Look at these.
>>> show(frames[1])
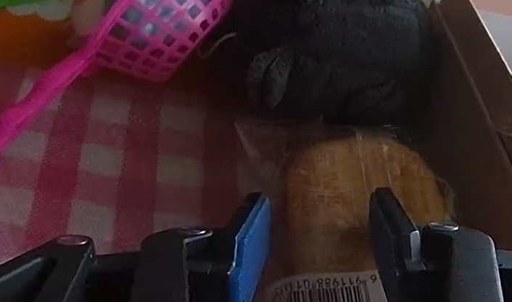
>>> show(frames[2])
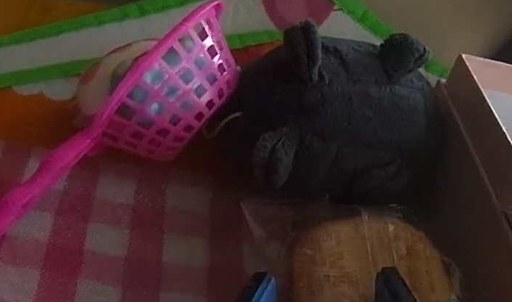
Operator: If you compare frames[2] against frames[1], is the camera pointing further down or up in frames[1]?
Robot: Down
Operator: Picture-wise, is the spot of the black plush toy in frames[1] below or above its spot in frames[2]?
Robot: Above
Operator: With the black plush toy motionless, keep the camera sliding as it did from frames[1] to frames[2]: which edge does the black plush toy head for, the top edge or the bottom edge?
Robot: The bottom edge
